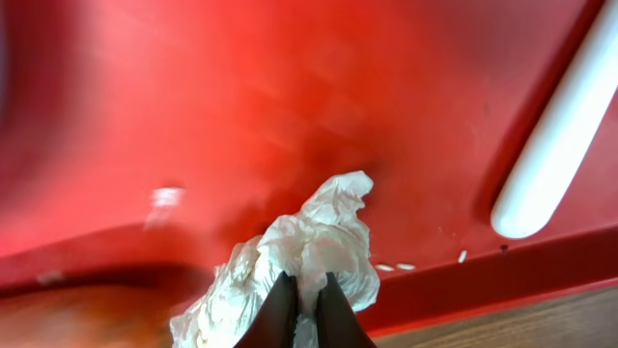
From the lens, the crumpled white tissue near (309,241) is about 92 mm away.
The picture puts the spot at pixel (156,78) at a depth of 86 mm.
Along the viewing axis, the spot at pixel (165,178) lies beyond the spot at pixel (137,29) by 20 mm.
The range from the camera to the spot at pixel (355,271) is 88 mm.
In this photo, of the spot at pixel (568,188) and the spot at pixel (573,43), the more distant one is the spot at pixel (568,188).
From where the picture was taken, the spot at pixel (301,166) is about 103 mm away.
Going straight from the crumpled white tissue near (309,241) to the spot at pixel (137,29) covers 73 mm.
